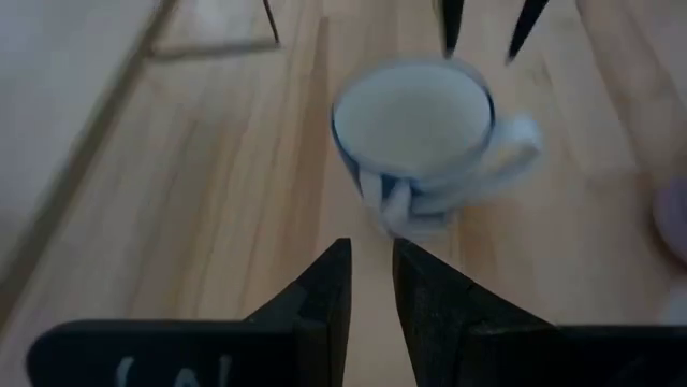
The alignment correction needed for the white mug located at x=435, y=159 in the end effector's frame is 0.033 meters to the right and 0.014 meters up.
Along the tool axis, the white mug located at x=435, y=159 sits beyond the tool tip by 0.070 meters.
